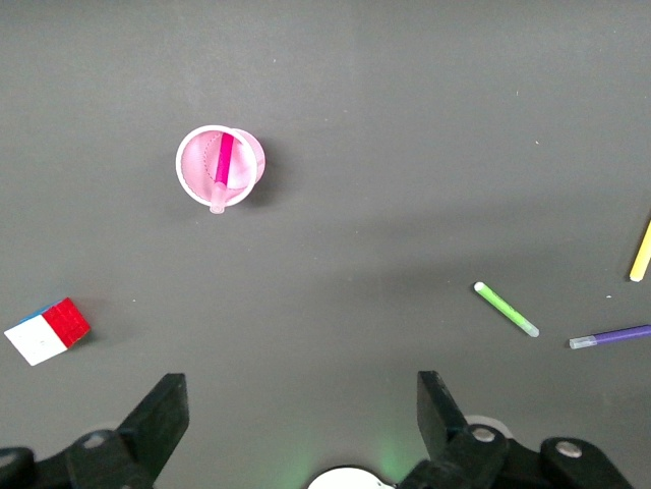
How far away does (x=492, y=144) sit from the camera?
53.5 centimetres

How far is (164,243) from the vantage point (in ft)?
1.842

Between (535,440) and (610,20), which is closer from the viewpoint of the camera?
(610,20)

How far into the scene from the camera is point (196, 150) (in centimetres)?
47.4

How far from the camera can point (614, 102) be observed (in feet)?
1.716

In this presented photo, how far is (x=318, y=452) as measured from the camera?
675 mm

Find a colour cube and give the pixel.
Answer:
[47, 330]

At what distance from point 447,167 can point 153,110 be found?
39.9cm

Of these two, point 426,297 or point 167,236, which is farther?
point 426,297

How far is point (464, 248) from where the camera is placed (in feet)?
1.891

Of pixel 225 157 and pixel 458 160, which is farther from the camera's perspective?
pixel 458 160

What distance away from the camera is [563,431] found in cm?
67.6

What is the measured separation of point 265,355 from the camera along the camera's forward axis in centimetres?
61.8

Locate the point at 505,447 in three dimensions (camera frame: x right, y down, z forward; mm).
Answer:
(45, 51, 100)

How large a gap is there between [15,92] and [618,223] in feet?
2.765

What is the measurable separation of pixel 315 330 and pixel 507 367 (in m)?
0.318

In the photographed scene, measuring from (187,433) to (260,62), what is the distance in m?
0.588

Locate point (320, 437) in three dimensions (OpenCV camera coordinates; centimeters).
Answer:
(-1.3, 32.0, 66.6)

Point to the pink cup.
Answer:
(254, 157)
